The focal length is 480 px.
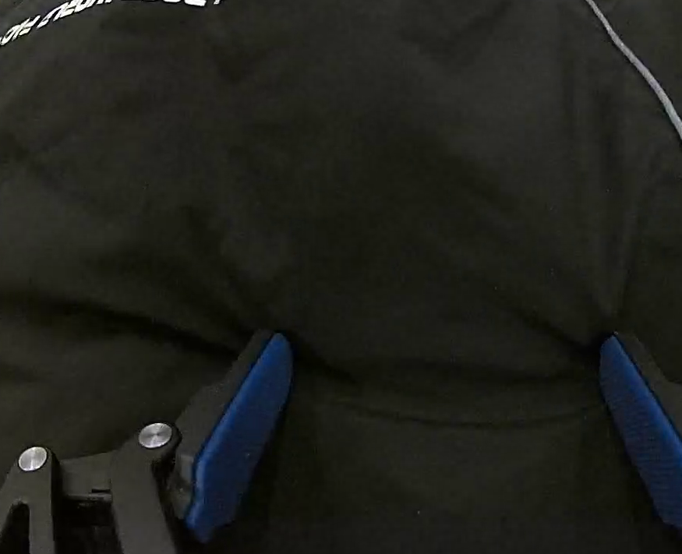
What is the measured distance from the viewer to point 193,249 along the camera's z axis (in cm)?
11.5

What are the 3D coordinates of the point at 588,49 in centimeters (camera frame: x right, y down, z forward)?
(7.1, -6.6, 11.5)

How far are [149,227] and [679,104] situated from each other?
5.97 inches

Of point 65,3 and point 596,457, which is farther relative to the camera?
point 65,3

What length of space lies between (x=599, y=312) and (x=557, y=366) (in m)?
0.02

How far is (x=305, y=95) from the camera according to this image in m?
0.11

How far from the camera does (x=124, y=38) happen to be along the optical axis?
0.407 feet

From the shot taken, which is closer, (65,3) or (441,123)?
(441,123)

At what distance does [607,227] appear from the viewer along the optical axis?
0.334 feet

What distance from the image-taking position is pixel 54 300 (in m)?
0.11

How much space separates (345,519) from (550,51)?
132 mm

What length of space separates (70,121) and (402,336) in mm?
113

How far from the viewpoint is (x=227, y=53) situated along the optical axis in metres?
0.12

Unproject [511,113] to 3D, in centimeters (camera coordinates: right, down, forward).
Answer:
(4.0, -3.9, 10.6)

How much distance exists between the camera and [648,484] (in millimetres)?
70

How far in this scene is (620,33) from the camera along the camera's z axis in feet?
0.39

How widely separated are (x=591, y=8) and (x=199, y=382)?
16.0 centimetres

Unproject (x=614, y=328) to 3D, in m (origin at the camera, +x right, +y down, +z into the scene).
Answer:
(0.063, 0.014, 0.099)

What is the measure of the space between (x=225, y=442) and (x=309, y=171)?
0.06 metres

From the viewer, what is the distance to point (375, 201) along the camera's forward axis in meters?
0.11

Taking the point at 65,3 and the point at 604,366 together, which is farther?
the point at 65,3
